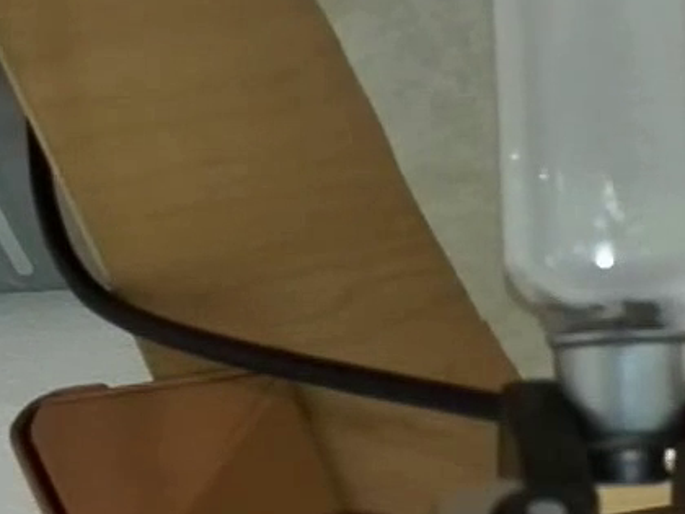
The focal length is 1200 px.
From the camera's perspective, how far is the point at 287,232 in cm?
26.8

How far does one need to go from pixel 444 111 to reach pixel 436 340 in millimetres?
65

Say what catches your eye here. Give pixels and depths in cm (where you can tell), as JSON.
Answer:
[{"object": "black cable", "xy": [274, 363]}, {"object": "small white bottle", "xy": [617, 101], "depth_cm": 15.6}]

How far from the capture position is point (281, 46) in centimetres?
23.9

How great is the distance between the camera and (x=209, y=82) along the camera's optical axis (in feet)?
0.81

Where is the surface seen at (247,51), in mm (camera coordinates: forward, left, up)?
(241, 18, 40)

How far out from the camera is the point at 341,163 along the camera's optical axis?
0.835 feet

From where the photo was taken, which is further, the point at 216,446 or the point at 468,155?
the point at 216,446

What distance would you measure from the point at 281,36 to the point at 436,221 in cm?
5.1

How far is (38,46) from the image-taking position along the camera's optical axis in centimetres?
24.5

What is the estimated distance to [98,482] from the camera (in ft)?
0.92

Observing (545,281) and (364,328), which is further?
(364,328)

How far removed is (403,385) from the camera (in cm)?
25.0

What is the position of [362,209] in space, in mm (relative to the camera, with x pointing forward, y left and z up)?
(262, -5, 10)

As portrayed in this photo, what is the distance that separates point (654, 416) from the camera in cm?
15.8

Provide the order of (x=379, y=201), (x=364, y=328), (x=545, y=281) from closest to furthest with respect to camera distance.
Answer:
(x=545, y=281), (x=379, y=201), (x=364, y=328)

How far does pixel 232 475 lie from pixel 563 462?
151 millimetres

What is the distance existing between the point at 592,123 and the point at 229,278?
13.8 centimetres
